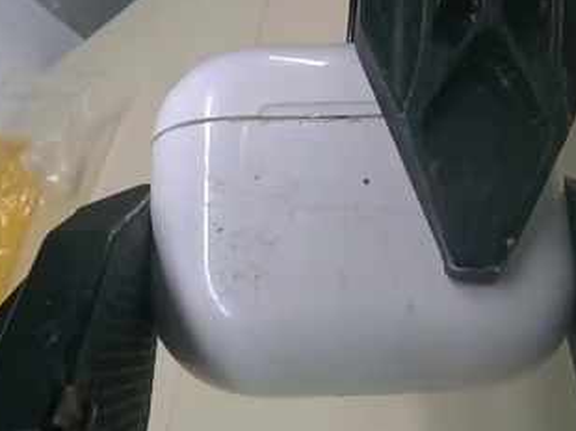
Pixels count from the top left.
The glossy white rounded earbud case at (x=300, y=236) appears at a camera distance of 8.4 cm.
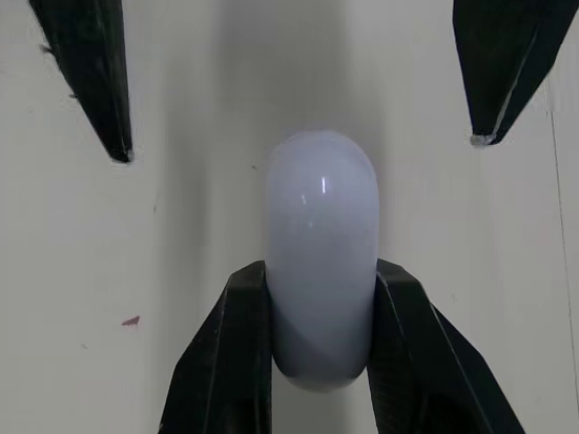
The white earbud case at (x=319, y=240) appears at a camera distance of 7.0 cm.
